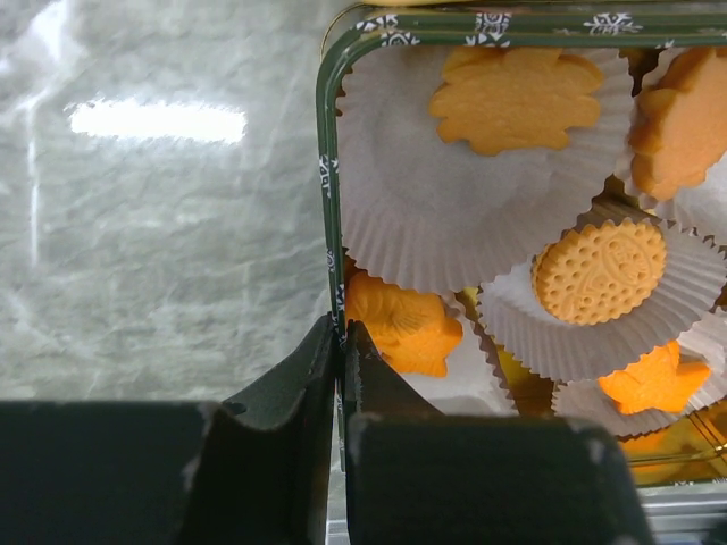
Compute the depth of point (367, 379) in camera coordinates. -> 0.09 metres
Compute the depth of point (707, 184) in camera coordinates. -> 0.14 metres
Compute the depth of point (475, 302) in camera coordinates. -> 0.16 metres
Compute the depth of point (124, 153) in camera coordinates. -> 0.14 metres
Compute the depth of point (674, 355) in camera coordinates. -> 0.18 metres
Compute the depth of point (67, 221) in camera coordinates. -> 0.15 metres
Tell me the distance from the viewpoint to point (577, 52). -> 0.10 metres
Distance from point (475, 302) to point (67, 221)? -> 0.15 metres
